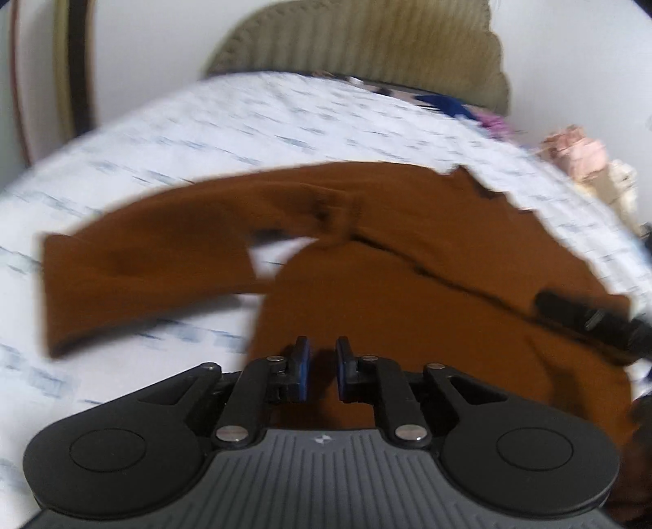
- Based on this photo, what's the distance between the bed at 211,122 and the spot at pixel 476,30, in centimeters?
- roughly 179.8 cm
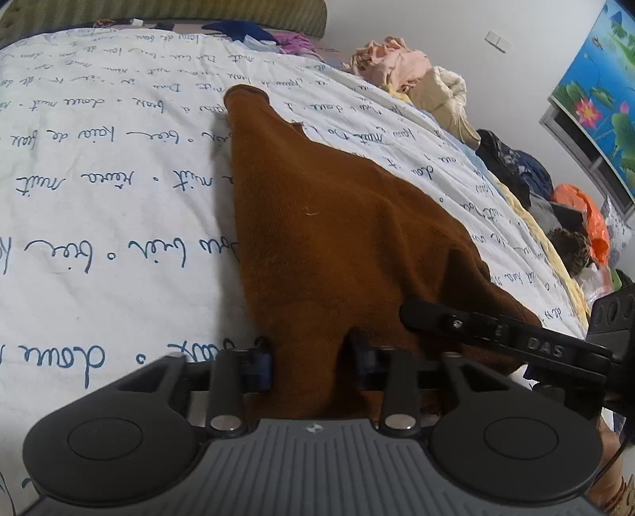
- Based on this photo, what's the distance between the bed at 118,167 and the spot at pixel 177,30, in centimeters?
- roughly 98.0 cm
